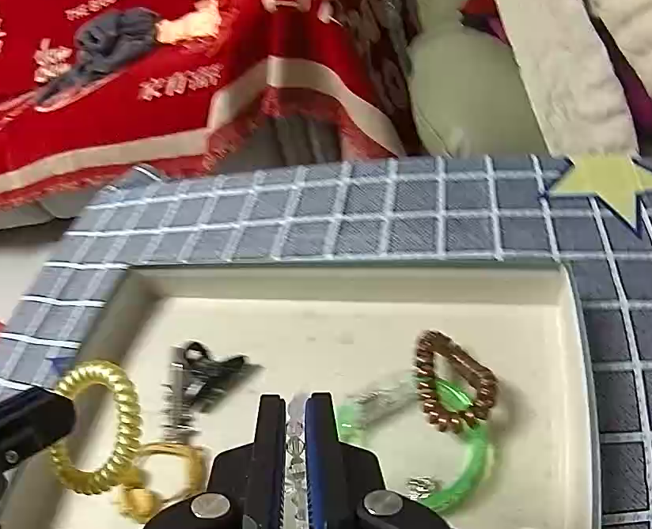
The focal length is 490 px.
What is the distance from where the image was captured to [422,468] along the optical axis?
0.711 feet

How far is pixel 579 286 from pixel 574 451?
0.114 metres

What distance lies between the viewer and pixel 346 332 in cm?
28.6

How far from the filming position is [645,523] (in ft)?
0.546

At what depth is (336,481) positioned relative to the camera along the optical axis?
0.081m

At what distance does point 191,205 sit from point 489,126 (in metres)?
0.361

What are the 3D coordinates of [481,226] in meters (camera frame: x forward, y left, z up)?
(0.329, -0.109, 0.027)

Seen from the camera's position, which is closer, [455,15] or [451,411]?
[451,411]

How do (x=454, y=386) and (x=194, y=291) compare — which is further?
(x=194, y=291)

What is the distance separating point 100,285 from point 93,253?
2.00 inches

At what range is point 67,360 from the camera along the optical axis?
0.319 meters

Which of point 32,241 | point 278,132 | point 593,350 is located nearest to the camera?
point 593,350

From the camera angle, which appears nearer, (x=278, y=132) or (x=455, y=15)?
(x=455, y=15)

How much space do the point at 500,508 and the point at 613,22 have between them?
0.541 metres

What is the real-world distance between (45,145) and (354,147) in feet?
2.685

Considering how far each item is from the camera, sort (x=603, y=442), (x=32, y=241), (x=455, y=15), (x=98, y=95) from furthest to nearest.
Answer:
(x=32, y=241) > (x=98, y=95) > (x=455, y=15) > (x=603, y=442)

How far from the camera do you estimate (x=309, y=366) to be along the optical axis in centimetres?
27.3

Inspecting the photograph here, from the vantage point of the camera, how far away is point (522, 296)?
0.266m

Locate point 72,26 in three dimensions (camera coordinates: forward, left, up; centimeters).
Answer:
(140.8, 87.7, 86.2)

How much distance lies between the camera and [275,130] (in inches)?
38.60

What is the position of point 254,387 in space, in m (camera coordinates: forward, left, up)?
(0.271, 0.041, -0.070)

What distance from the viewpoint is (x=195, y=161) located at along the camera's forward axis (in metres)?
1.008

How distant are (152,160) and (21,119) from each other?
53.0 cm
